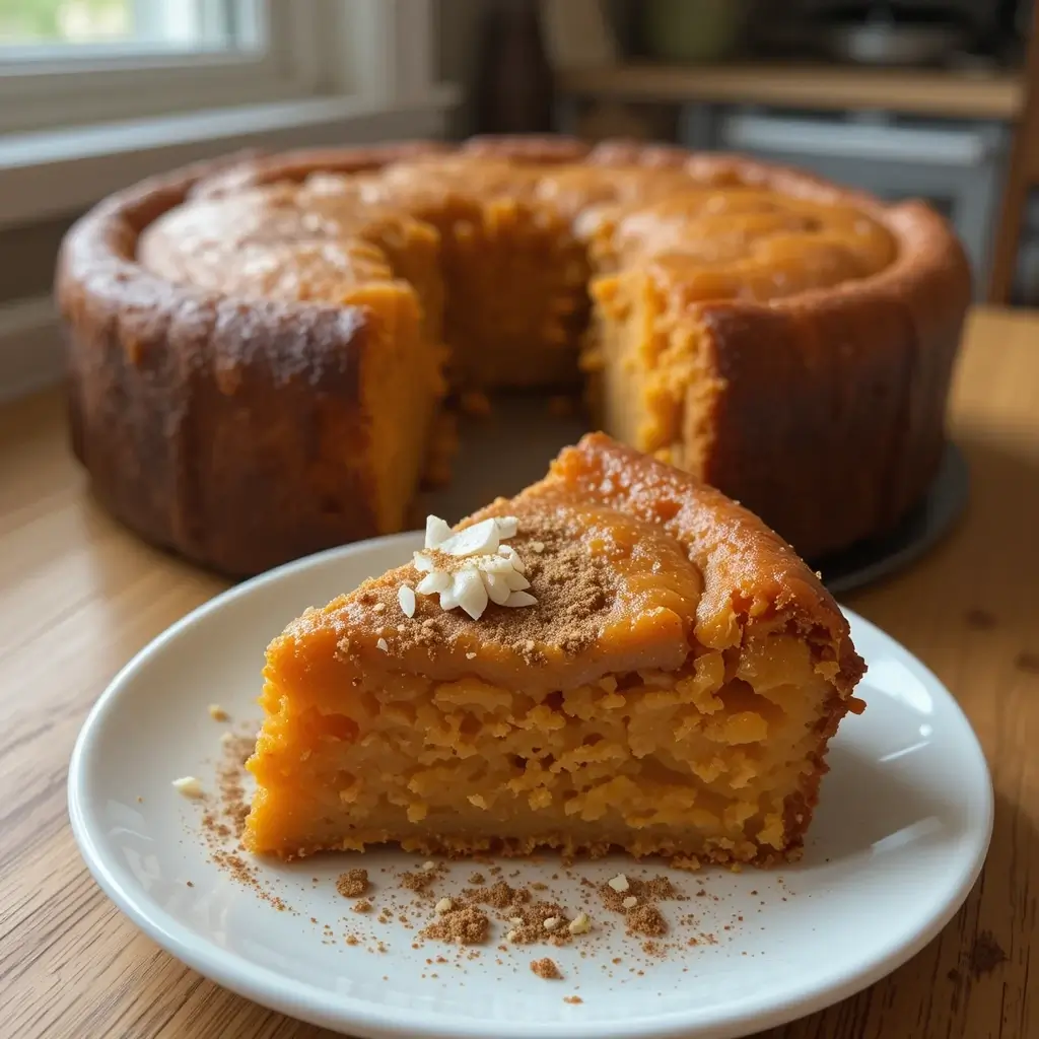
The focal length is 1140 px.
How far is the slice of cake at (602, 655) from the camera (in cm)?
24.4
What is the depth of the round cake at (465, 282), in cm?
37.3
